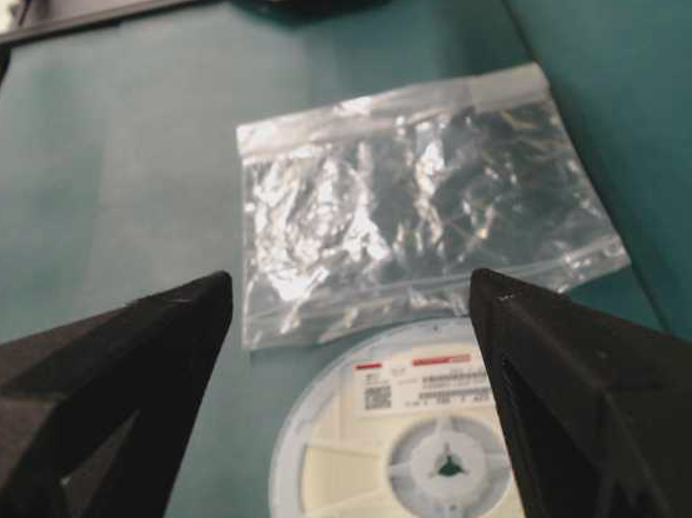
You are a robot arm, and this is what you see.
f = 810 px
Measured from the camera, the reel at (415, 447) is 389 mm away.
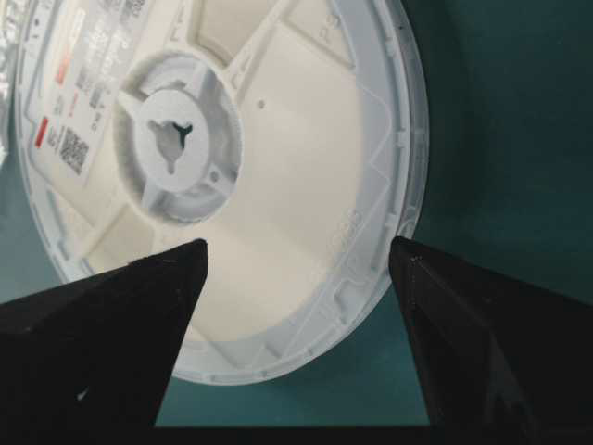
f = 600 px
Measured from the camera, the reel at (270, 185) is 186 mm away.
